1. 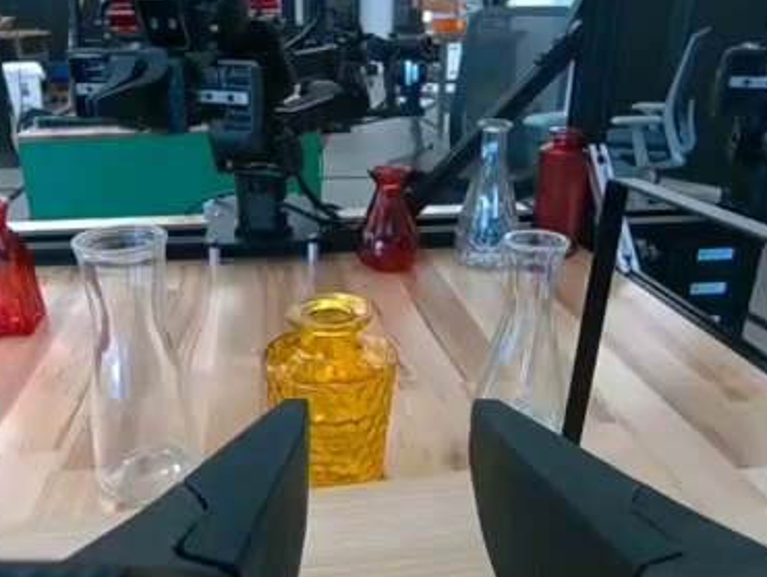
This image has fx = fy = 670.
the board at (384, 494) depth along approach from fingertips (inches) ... 6.2
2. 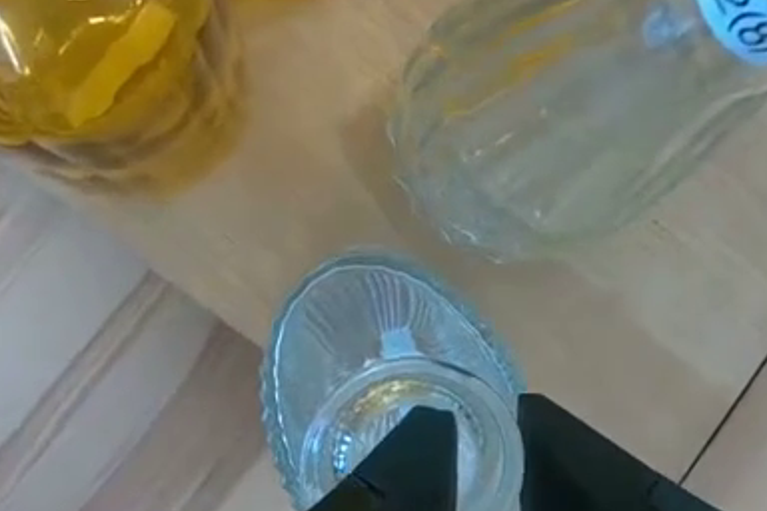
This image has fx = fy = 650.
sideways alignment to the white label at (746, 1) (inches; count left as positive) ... -1.0
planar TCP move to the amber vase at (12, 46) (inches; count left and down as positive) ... [+2.7, -2.3]
